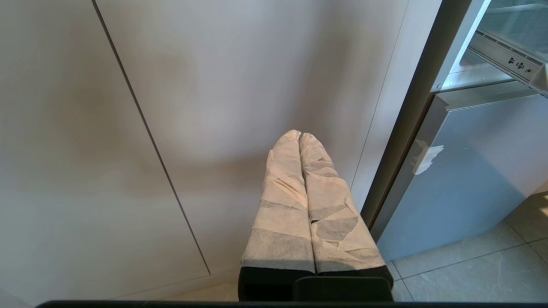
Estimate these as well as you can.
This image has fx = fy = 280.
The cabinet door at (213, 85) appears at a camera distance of 18.3 in.
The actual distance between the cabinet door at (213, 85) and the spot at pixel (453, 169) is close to 25.0 in.
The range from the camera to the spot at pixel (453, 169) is 28.2 in.
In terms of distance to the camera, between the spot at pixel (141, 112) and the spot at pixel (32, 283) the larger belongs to the spot at pixel (32, 283).
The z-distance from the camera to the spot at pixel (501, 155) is 29.1 in.
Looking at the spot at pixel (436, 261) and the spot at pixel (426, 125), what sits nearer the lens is the spot at pixel (426, 125).
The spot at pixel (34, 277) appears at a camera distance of 27.7 in.
